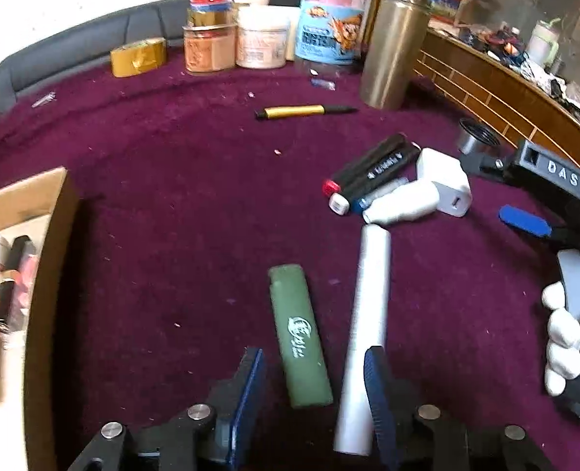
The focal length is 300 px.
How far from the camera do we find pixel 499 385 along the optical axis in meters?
0.134

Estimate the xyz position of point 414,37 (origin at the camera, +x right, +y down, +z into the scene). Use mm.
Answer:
(142, -247, 283)

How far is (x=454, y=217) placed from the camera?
231mm

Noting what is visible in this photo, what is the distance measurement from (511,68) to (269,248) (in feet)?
3.280

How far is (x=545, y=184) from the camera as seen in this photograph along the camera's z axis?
0.122m

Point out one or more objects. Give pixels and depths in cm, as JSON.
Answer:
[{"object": "dark green lighter", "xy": [300, 335], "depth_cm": 14.0}, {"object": "steel flask", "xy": [393, 52], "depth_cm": 30.2}, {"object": "long white tube", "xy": [370, 301], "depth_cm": 15.8}, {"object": "short white tube", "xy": [403, 204], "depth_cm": 20.3}, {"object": "white charger", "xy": [445, 182], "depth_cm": 21.7}, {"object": "cardboard box", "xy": [51, 262], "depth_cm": 14.2}]

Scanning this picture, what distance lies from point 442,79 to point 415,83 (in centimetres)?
71.2

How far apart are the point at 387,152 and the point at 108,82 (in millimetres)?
468

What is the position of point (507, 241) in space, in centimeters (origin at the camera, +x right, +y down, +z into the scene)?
(19.7, -0.2, 22.2)

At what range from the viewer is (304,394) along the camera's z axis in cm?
12.3

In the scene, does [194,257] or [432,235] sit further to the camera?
[432,235]

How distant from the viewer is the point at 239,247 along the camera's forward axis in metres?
0.186

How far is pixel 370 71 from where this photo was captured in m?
0.334

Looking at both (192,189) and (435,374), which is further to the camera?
(192,189)

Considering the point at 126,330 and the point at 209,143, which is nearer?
the point at 126,330

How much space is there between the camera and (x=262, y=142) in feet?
0.884

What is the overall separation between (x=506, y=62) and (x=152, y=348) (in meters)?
1.112

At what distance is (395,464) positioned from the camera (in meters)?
0.056
